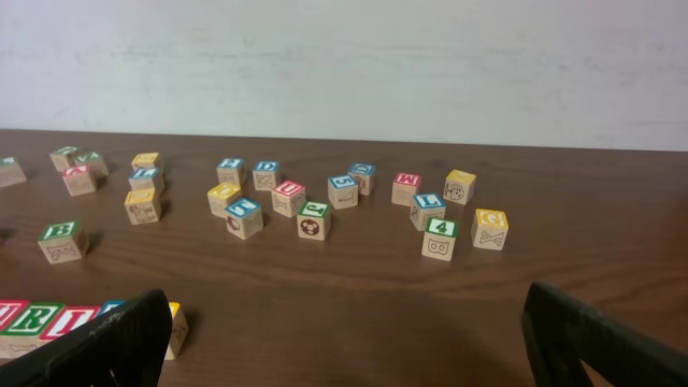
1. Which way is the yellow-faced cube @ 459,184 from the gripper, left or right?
right
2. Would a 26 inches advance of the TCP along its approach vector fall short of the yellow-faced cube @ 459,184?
no
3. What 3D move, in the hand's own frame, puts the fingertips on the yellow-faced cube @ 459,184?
5.8 inches right, then 4.0 inches down, then 13.1 inches forward
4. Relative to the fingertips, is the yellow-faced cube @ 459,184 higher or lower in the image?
higher
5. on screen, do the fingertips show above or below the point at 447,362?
above
